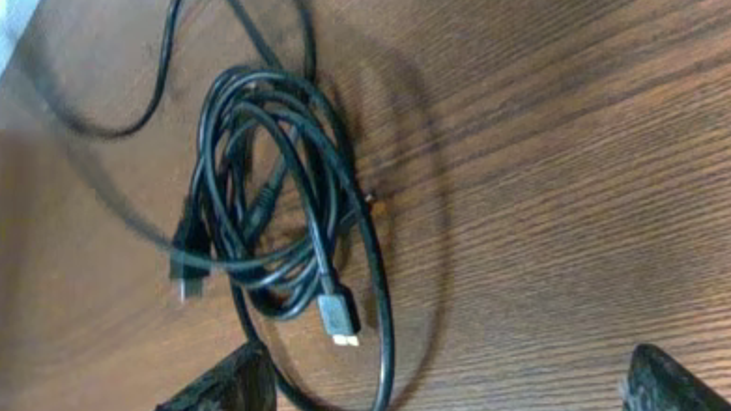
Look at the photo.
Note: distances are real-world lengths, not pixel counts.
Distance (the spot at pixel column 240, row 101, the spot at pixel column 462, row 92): 5 inches
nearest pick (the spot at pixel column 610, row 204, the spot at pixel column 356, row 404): The spot at pixel column 610, row 204
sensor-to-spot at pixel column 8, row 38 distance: 32 inches
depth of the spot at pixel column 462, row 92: 9 inches
